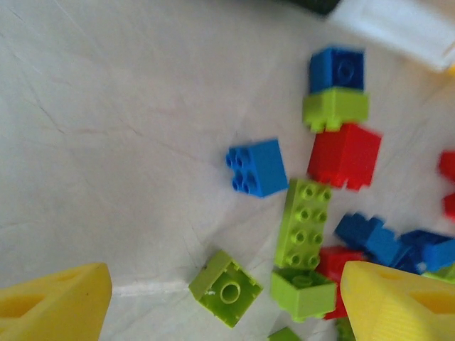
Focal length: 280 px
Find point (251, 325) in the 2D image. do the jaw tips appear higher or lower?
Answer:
Higher
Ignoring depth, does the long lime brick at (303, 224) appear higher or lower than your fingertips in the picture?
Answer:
Higher
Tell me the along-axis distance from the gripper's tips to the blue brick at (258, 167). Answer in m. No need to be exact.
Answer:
0.08
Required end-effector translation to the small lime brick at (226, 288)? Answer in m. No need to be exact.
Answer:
right 0.00, down 0.07, forward 0.06
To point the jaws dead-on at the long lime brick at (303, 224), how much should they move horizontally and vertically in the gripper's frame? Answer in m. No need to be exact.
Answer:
right 0.06, down 0.05
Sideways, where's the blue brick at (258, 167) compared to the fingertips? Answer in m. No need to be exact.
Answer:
right 0.02
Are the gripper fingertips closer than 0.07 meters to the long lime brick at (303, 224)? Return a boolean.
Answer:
False
